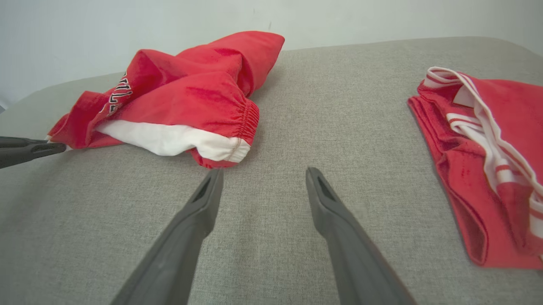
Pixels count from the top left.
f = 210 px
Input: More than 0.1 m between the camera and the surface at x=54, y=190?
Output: Yep.
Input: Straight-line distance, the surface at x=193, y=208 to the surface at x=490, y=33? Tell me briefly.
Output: The 3D distance between the surface at x=193, y=208 and the surface at x=490, y=33 comes to 0.696 m.
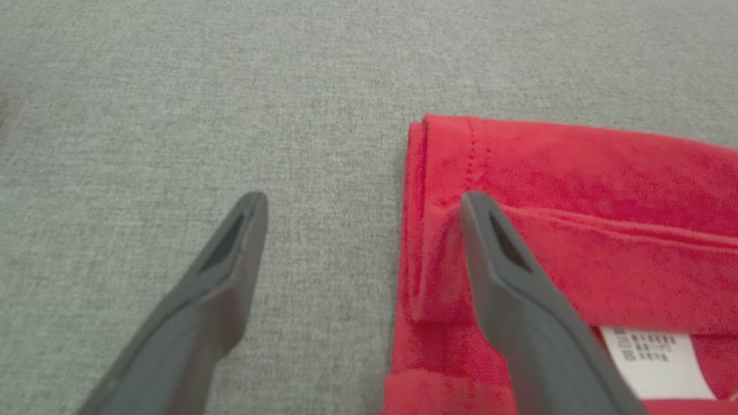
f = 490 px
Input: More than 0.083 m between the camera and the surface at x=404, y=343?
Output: Yep.
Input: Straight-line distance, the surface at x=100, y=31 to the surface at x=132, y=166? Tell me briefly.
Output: The 3D distance between the surface at x=100, y=31 and the surface at x=132, y=166 comes to 0.081 m.
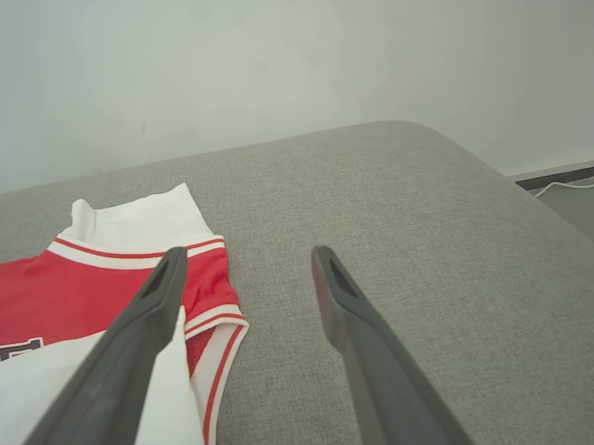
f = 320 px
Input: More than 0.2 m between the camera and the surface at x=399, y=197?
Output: Yep.
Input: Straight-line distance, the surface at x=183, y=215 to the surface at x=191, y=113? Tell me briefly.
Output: The 3D distance between the surface at x=183, y=215 and the surface at x=191, y=113 comes to 0.316 m.
